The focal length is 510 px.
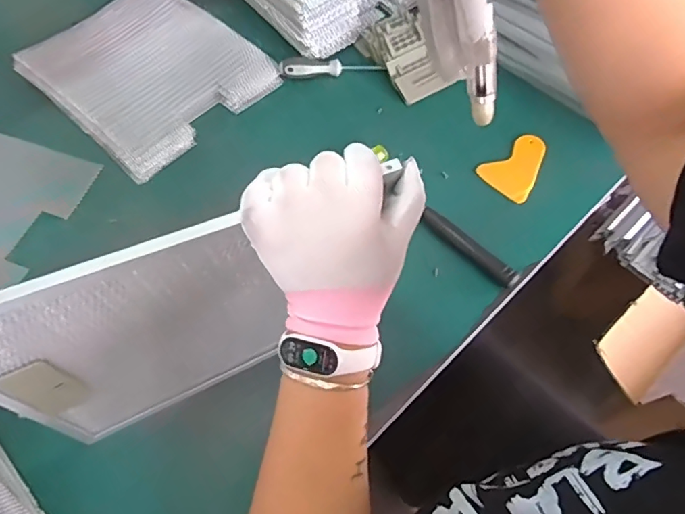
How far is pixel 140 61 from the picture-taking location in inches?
29.32

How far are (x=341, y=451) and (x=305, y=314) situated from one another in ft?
0.308

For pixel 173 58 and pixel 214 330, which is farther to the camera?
pixel 173 58

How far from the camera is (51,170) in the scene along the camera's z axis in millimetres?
651

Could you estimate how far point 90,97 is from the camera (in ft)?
2.318

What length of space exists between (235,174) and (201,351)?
284mm

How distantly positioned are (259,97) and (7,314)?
1.594 feet

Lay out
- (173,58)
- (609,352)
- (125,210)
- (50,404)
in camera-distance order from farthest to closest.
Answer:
(609,352) → (173,58) → (125,210) → (50,404)

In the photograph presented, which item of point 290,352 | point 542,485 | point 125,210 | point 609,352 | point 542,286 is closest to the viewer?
point 542,485

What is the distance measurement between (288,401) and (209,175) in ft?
1.412

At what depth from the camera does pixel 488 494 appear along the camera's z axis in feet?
1.086

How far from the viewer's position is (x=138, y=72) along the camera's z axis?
2.414 ft

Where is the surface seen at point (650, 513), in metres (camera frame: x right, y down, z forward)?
(0.148, 0.123, 0.246)

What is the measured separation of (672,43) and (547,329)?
1.091m

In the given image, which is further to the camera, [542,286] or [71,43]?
[542,286]

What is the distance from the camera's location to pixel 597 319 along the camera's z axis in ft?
3.880

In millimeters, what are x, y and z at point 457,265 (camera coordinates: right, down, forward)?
(132, 10, 592)

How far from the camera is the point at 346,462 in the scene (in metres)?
0.347

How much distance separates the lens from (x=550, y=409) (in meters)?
0.701

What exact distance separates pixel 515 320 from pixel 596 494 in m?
1.050

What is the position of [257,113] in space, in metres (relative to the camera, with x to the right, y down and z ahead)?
(-0.120, -0.203, 0.725)

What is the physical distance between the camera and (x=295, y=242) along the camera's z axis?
324mm

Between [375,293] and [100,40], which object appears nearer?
[375,293]
